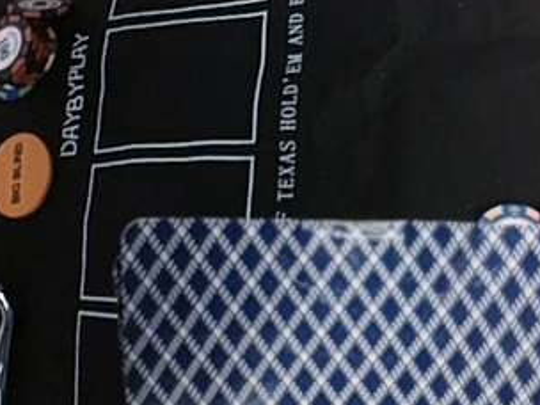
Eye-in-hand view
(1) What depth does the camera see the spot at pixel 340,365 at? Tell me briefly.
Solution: About 6.6 cm.
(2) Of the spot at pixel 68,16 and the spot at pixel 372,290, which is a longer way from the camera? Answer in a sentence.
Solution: My answer is the spot at pixel 68,16.
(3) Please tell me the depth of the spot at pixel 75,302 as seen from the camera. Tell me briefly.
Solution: 30.4 cm from the camera.
